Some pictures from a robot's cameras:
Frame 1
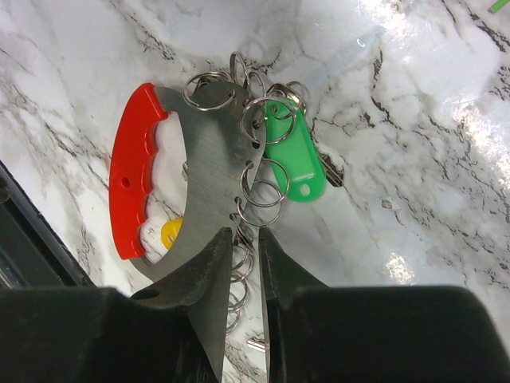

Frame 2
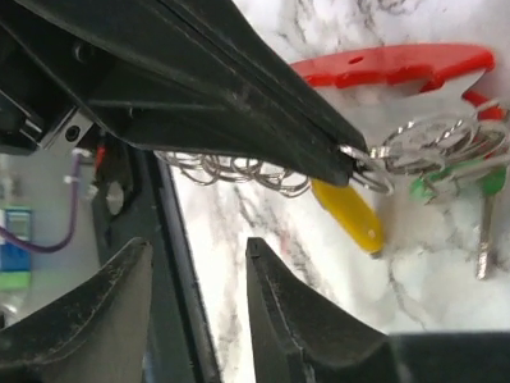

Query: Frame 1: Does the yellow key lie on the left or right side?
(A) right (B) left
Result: B
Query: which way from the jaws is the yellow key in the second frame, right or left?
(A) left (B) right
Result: B
